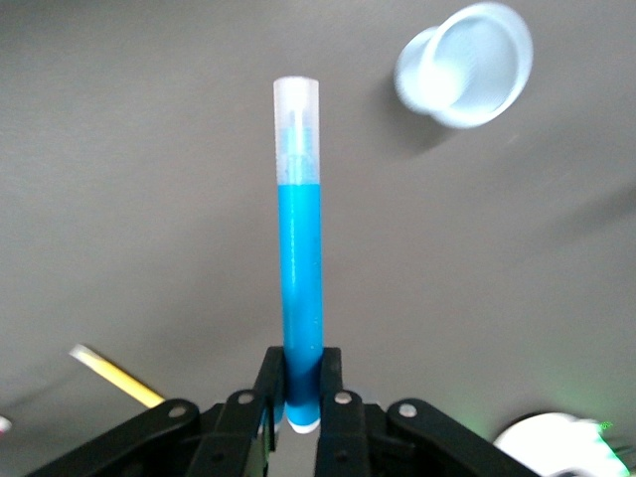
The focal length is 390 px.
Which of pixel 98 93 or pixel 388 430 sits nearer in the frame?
pixel 388 430

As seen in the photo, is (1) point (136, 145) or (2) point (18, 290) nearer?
(1) point (136, 145)

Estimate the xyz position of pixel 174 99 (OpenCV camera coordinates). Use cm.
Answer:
(-14.9, -14.3, 39.0)

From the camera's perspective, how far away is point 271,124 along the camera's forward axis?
408mm

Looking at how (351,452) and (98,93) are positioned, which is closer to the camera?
(351,452)

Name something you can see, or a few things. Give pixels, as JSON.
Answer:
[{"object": "clear cap", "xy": [296, 119]}]

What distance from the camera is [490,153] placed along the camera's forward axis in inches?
17.47

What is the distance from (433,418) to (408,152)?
36.6 centimetres

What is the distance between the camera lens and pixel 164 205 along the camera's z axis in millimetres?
428

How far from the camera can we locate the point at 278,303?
1.600ft

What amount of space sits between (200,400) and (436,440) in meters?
0.507

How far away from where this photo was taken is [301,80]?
0.429 ft

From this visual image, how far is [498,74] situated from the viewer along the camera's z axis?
0.348 meters

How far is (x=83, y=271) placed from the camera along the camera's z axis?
0.446 meters

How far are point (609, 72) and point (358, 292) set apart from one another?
0.380 metres

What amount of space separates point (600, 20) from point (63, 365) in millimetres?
744

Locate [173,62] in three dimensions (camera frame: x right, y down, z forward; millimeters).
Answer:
(-146, -176, 378)

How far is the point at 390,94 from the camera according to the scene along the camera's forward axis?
40.9 centimetres
